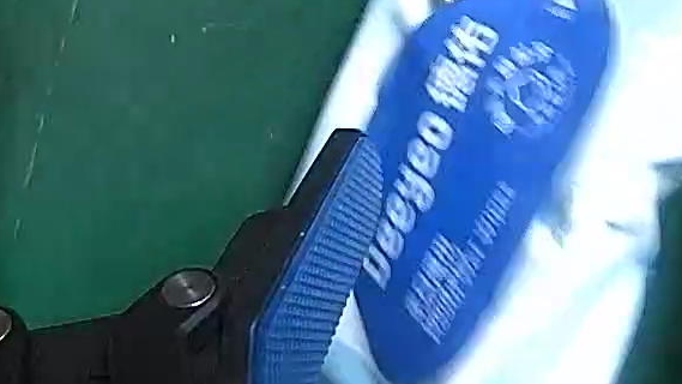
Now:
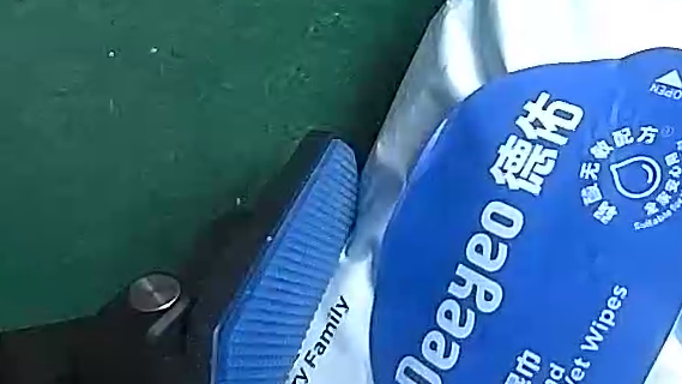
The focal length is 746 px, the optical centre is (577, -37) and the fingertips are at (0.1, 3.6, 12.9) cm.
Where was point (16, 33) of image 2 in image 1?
[97, 47]
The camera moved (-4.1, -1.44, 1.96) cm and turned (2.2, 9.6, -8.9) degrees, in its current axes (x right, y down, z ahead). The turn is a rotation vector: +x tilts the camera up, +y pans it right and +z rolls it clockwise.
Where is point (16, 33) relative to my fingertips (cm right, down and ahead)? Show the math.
In image 1: (97, 47)
Lens distortion: too large to triangulate
Depth by eye ≈ 15.9 cm
Right of the camera ≈ -15.2 cm
Down from the camera ≈ 1.9 cm
From the fingertips = (right, down, depth) - fingertips = (-15.2, 1.9, 15.9) - (0.1, 3.6, 12.9) = (-15.3, -1.7, 3.0) cm
Would closing now pinch that exact spot? no
